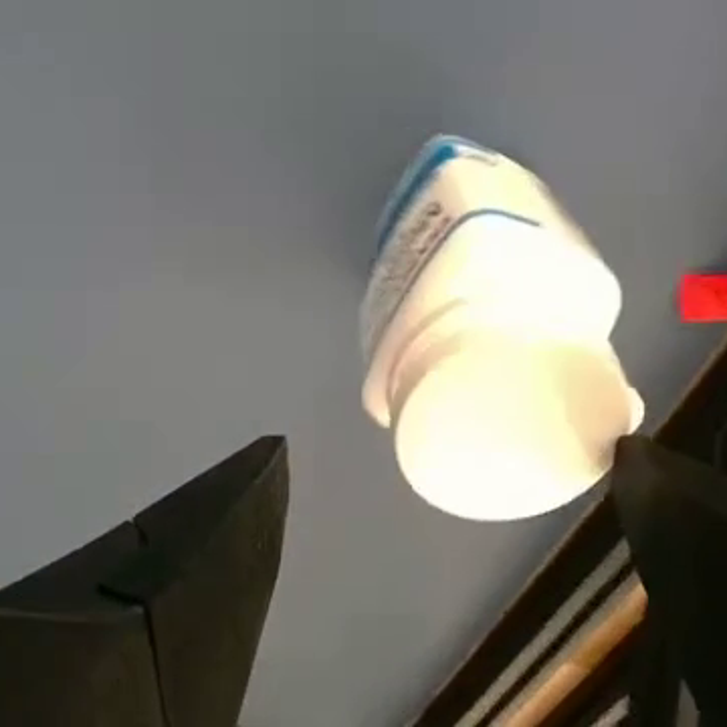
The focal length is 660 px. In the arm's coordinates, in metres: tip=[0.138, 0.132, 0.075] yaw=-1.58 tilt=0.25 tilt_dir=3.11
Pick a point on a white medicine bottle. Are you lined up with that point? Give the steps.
White medicine bottle: pixel (485, 384)
Going straight down, the gripper lands at: (467, 471)
Offset right in the picture: about 0.002 m
Offset up in the picture: about 0.015 m
Picture right, in the arm's axes = (cos(yaw), sin(yaw)) = (cos(-1.58), sin(-1.58)) = (-0.009, -1.000)
Picture up, in the arm's axes = (-sin(yaw), cos(yaw)) = (1.000, -0.009)
Move = offset right * picture right + offset up * picture up = 0.002 * (-0.009, -1.000) + 0.015 * (1.000, -0.009) = (0.015, -0.002) m
New position = tip + move = (0.138, 0.132) + (0.015, -0.002) = (0.153, 0.130) m
Distance to move = sqrt(0.015^2 + (-0.002)^2) = 0.015 m
Lined up (within 0.02 m)? 0.015 < 0.02, so yes
